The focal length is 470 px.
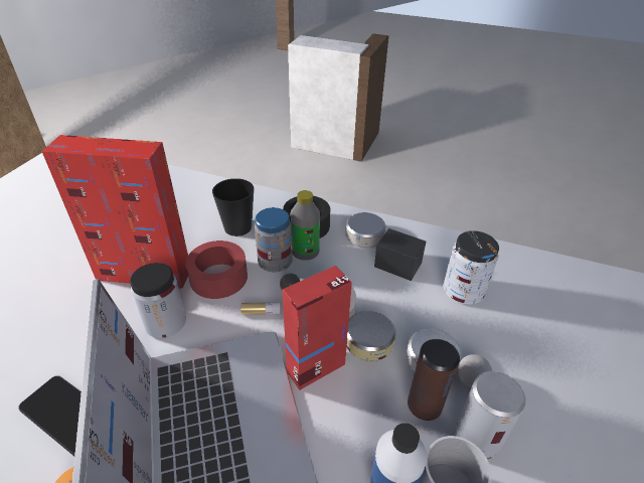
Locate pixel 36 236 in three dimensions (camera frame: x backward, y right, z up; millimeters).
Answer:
(-1005, -610, 10)

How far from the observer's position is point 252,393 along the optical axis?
717mm

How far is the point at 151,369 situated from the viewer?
0.747m

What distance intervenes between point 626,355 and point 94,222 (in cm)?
93.7

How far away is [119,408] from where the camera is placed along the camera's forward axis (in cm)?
57.5

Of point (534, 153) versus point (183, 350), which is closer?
point (183, 350)

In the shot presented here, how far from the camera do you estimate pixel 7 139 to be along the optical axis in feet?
7.254

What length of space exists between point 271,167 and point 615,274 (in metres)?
1.772

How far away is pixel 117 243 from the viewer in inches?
32.94

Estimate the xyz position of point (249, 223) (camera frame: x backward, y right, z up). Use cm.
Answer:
(-101.1, -15.7, 3.8)

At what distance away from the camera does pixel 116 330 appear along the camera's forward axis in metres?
0.643

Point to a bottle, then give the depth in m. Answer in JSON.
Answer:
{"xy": [305, 226], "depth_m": 0.906}

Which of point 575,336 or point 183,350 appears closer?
point 183,350

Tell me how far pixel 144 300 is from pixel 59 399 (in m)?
0.189

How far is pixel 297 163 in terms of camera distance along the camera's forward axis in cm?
246.7

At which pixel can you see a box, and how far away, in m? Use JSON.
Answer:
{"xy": [119, 204], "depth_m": 0.778}

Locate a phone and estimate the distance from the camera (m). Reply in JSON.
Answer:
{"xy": [55, 411], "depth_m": 0.695}

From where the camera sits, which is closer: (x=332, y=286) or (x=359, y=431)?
(x=332, y=286)

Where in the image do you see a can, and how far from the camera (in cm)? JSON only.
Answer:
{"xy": [364, 229], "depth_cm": 98.6}

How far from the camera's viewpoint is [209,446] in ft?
2.148

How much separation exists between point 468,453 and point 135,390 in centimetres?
45.4
